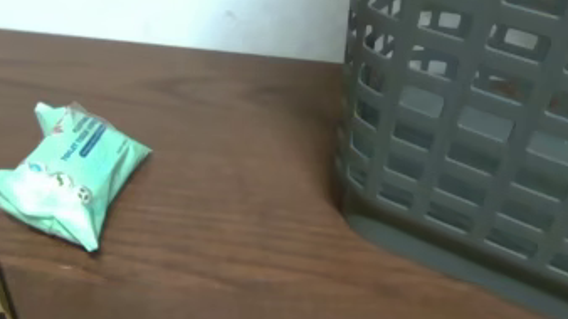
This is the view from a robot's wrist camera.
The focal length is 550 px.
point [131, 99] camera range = 494mm
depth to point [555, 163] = 277mm
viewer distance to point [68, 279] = 310mm
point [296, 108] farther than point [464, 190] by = 213mm
